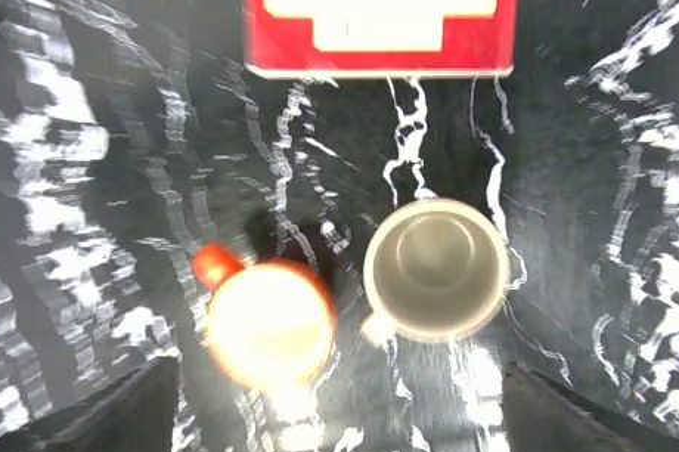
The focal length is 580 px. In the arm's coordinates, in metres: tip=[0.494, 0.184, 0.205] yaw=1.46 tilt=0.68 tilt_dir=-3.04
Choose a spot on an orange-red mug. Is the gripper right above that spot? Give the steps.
Orange-red mug: pixel (270, 313)
Going straight down, the gripper lands at: (397, 271)
Offset right in the picture ~ -0.058 m
Offset up in the picture ~ -0.014 m
Picture right, in the arm's axes = (cos(yaw), sin(yaw)) = (cos(1.46), sin(1.46)) = (0.111, 0.994)
Picture up, in the arm's axes = (-sin(yaw), cos(yaw)) = (-0.994, 0.111)
Move = offset right * picture right + offset up * picture up = -0.058 * (0.111, 0.994) + (-0.014) * (-0.994, 0.111) = (0.007, -0.059) m
New position = tip + move = (0.494, 0.184) + (0.007, -0.059) = (0.501, 0.125) m
Distance to move = sqrt(0.007**2 + (-0.059)**2) = 0.059 m
Lined up (within 0.02 m)? 0.059 >= 0.02, so no
